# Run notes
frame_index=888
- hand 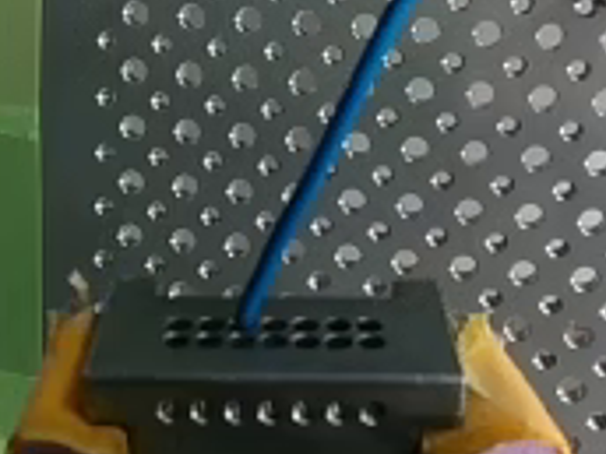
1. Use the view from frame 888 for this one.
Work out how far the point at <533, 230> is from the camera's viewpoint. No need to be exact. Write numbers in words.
Thirty-six centimetres.
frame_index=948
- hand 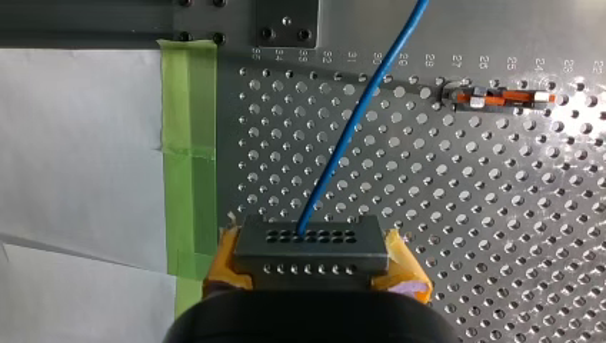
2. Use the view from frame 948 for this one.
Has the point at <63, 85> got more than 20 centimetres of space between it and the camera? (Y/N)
Y.
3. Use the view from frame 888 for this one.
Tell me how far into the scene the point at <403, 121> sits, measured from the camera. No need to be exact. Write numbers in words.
Thirty-six centimetres.
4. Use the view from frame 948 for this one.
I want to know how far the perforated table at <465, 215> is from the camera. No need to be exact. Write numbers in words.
Thirty-six centimetres.
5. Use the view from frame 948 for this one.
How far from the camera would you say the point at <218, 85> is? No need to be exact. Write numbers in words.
Thirty-seven centimetres.
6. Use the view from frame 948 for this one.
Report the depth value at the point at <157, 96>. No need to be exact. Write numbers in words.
Thirty-eight centimetres.
